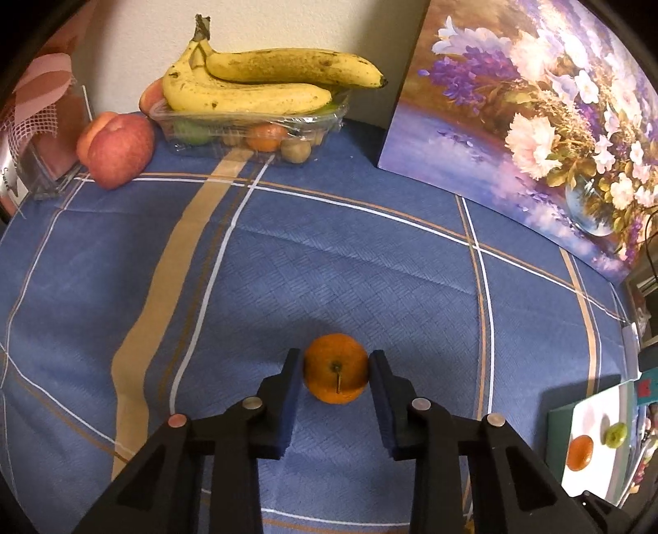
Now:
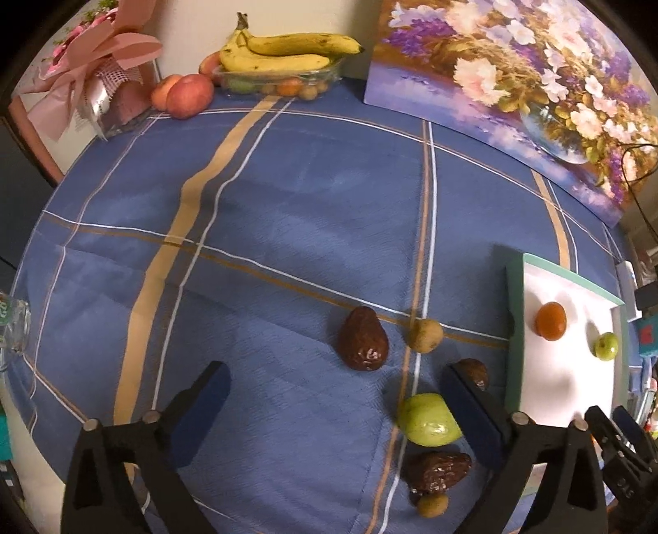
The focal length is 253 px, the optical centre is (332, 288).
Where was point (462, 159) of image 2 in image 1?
[509, 264]
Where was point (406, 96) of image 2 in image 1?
[440, 162]
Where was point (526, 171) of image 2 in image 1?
[558, 255]
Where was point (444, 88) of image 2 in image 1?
[491, 154]
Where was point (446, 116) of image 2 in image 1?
[485, 192]
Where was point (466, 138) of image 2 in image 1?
[504, 220]
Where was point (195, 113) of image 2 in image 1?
[128, 180]
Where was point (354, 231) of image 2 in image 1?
hidden
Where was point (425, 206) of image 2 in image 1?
[482, 372]
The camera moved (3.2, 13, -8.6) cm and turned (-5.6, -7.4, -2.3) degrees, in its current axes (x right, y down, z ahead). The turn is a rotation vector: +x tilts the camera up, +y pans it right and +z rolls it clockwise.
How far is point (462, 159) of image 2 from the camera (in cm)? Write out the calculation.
Match in image 1: (509, 264)
Lens distortion: too large to triangulate
Depth by eye ~ 26.0 cm
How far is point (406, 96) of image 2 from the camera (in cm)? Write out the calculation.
Match in image 1: (440, 162)
Lens distortion: too large to triangulate
Depth by eye ~ 26.5 cm
